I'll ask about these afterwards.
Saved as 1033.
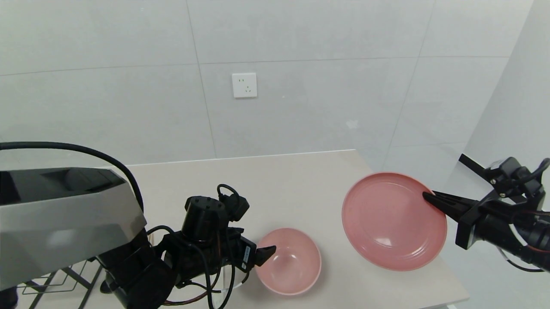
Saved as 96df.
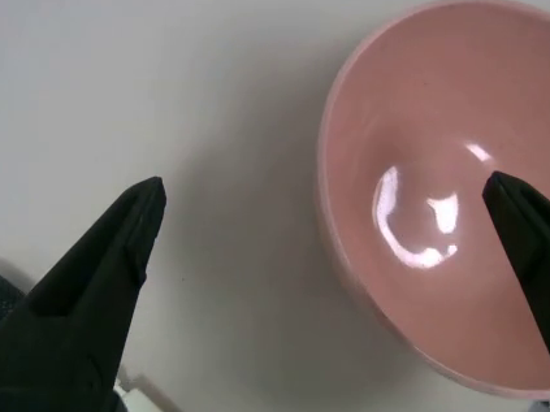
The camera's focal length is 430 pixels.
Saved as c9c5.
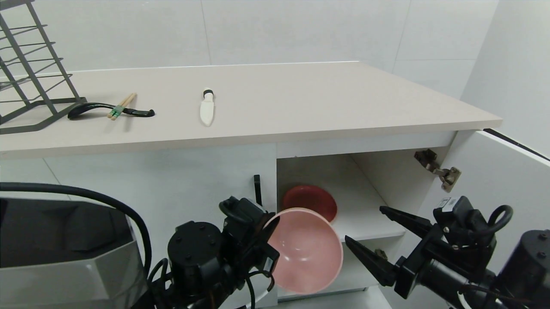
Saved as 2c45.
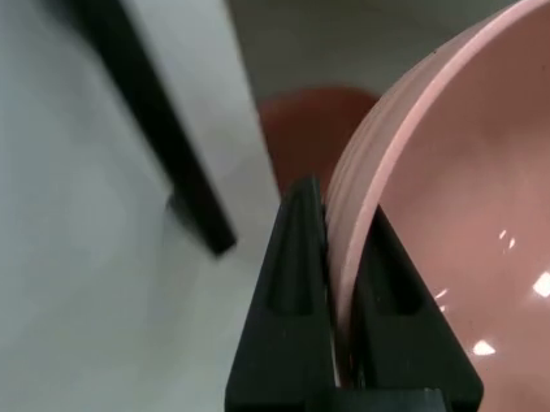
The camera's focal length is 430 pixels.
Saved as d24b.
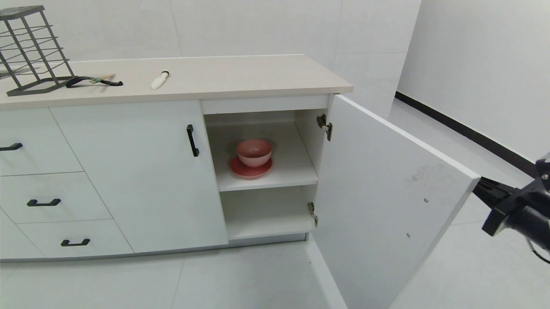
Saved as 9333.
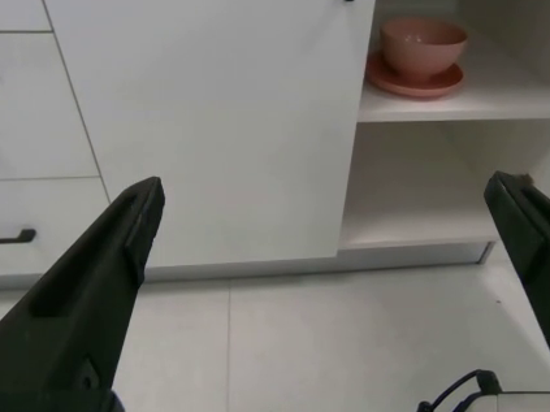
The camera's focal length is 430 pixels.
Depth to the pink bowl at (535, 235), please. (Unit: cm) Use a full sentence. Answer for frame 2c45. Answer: Seen from the camera, the pink bowl at (535, 235) lies at a depth of 15.3 cm.
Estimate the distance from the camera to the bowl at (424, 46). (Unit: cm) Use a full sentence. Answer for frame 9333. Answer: From the lens, the bowl at (424, 46) is about 64.7 cm away.
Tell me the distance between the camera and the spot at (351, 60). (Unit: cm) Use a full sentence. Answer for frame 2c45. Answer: The estimated depth of the spot at (351, 60) from the camera is 49.8 cm.
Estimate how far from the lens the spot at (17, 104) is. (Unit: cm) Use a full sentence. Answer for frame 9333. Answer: The camera is separated from the spot at (17, 104) by 57.4 cm.
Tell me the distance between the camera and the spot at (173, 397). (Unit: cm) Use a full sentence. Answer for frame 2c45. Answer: Looking through the camera, the spot at (173, 397) is about 21.0 cm away.
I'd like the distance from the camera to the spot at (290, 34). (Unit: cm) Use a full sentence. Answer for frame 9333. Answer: From where the picture was taken, the spot at (290, 34) is about 53.9 cm away.
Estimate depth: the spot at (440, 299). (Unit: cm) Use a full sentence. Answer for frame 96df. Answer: The spot at (440, 299) appears at a camera distance of 19.8 cm.
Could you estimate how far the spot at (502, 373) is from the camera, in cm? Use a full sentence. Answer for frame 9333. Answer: The distance from the camera to the spot at (502, 373) comes out to 73.6 cm.
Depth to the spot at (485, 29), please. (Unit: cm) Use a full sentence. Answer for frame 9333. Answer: The distance from the camera to the spot at (485, 29) is 87.9 cm.
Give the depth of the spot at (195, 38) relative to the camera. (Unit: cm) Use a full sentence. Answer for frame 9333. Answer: The distance from the camera to the spot at (195, 38) comes out to 53.5 cm.
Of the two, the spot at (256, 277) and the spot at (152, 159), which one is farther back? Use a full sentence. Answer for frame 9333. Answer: Checking the spot at (256, 277) against the spot at (152, 159), the farther from the camera turns out to be the spot at (256, 277).
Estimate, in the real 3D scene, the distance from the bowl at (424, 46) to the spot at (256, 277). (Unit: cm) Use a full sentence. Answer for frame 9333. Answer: The 3D distance between the bowl at (424, 46) and the spot at (256, 277) comes to 53.6 cm.
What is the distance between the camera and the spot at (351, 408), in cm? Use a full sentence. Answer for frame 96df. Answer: The distance from the camera to the spot at (351, 408) is 18.6 cm.
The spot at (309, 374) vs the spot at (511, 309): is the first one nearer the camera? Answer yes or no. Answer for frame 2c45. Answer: Yes.
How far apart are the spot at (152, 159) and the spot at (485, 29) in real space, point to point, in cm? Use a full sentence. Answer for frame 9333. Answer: distance from the spot at (152, 159) to the spot at (485, 29) is roughly 73.6 cm
